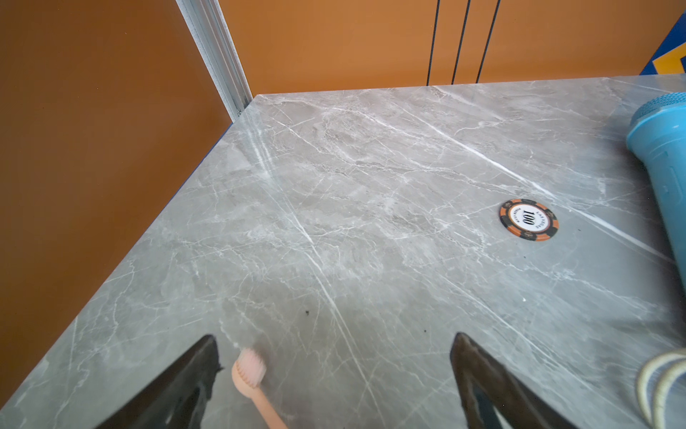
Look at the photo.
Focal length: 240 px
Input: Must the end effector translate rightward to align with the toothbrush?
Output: no
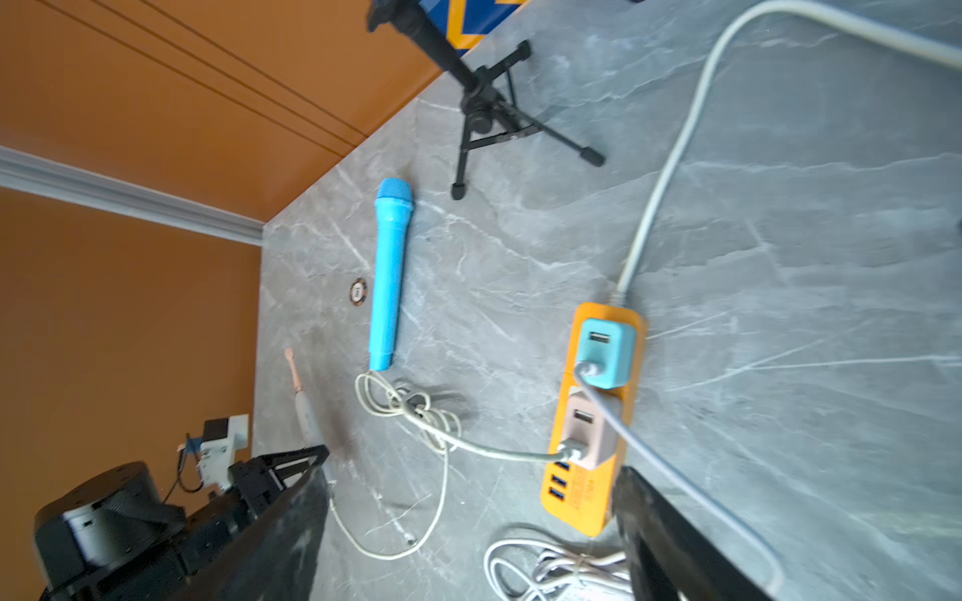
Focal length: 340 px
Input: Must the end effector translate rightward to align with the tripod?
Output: yes
